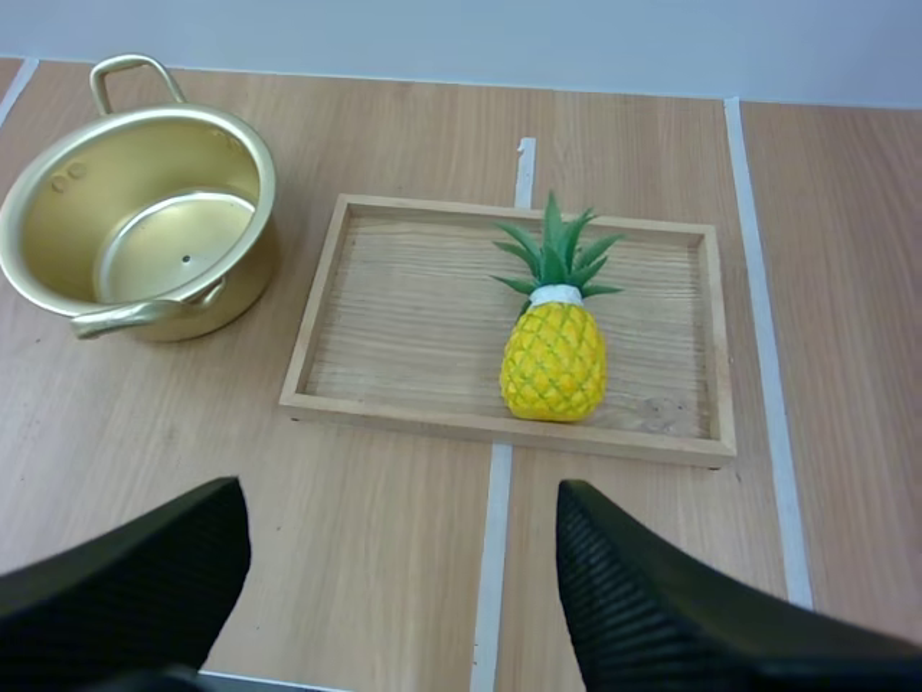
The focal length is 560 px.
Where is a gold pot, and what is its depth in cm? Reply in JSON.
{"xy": [136, 227], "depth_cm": 39.1}
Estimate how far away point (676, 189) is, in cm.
41.7
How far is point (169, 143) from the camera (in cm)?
37.2
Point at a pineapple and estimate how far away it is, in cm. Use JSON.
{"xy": [552, 375], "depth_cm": 28.8}
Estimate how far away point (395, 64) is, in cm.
46.3
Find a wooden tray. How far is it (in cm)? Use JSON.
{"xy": [408, 320], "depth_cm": 36.4}
